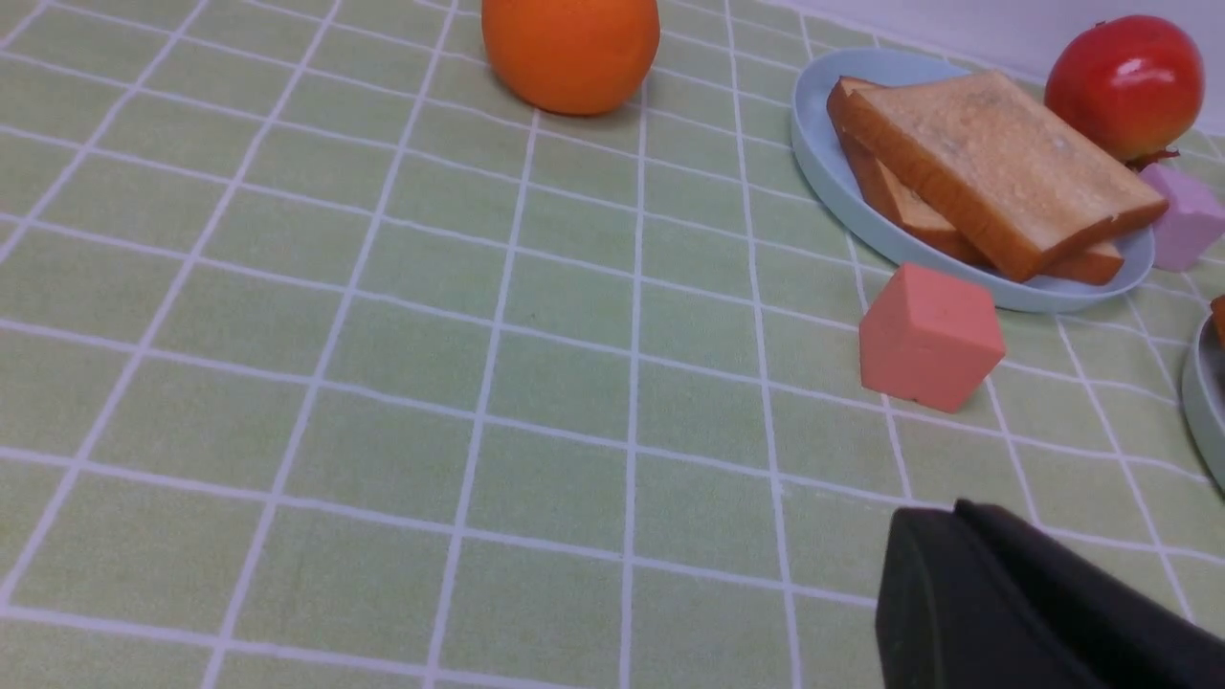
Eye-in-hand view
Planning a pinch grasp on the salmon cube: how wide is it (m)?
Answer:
0.050 m
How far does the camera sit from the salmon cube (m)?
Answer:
0.293 m
